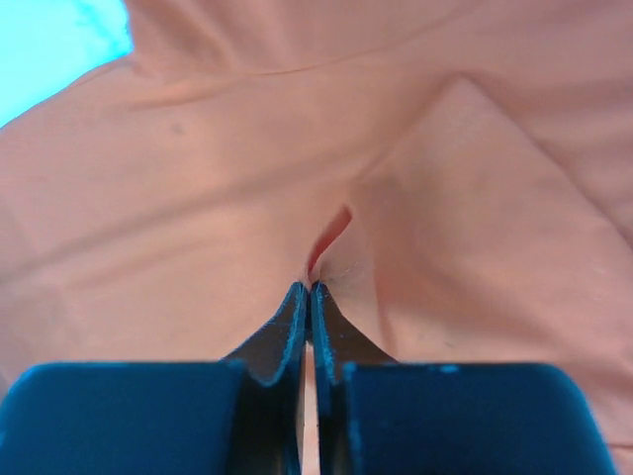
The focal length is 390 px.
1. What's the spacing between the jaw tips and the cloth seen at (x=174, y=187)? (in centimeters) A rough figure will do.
~11 centimeters
